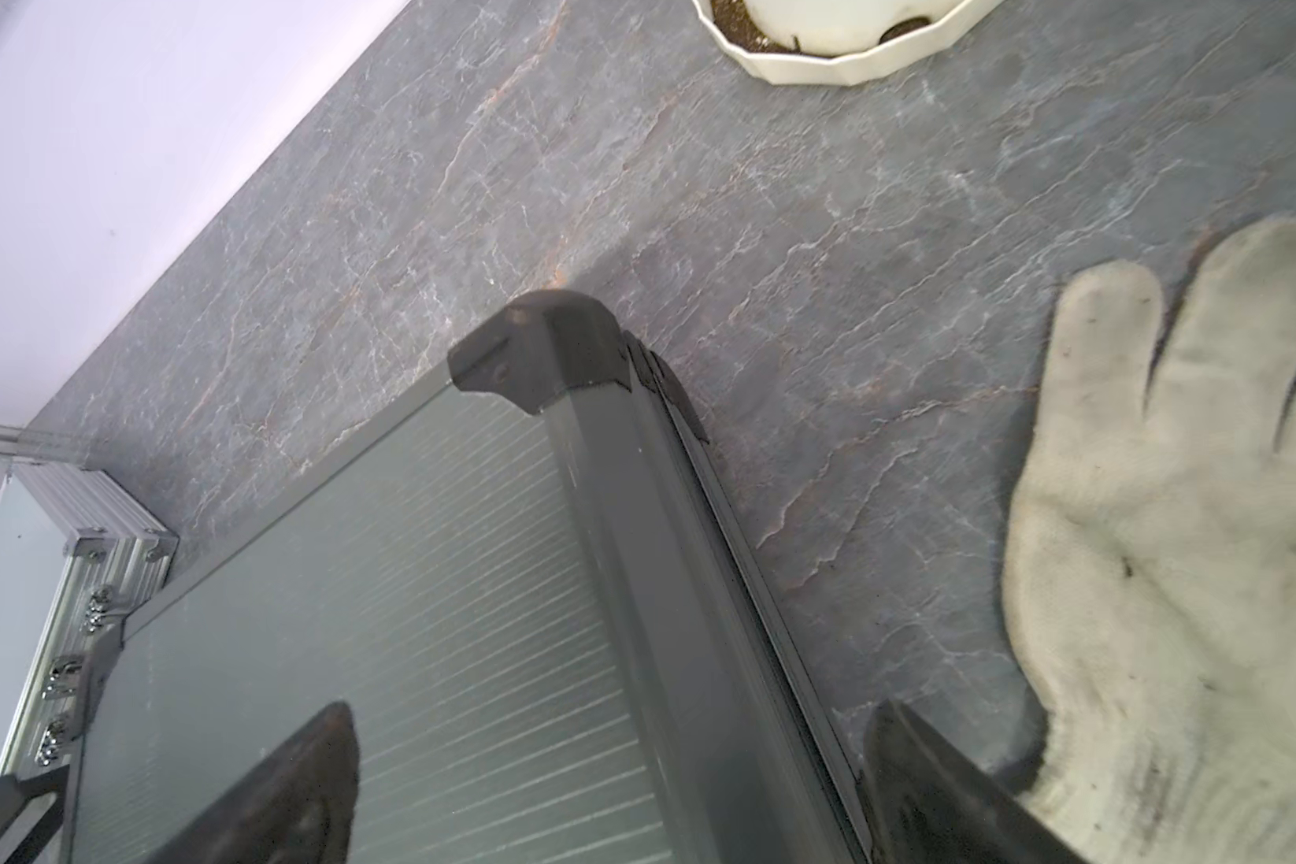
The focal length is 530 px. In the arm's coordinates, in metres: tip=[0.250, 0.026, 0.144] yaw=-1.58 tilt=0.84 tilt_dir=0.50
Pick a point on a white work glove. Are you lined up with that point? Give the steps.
White work glove: pixel (1174, 550)
Spot straight below the gripper: (667, 708)
Offset right in the picture ≈ 0.119 m
Offset up in the picture ≈ 0.034 m
Picture right, in the arm's axes = (cos(yaw), sin(yaw)) = (cos(-1.58), sin(-1.58)) = (-0.009, -1.000)
Picture up, in the arm's axes = (-sin(yaw), cos(yaw)) = (1.000, -0.009)
Move = offset right × picture right + offset up × picture up = 0.119 × (-0.009, -1.000) + 0.034 × (1.000, -0.009) = (0.033, -0.119) m
Goal = tip + move = (0.250, 0.026) + (0.033, -0.119) = (0.283, -0.093) m
Distance to move = √(0.033² + (-0.119)²) = 0.123 m
Lined up (within 0.02 m)? 0.123 ≥ 0.02, so no
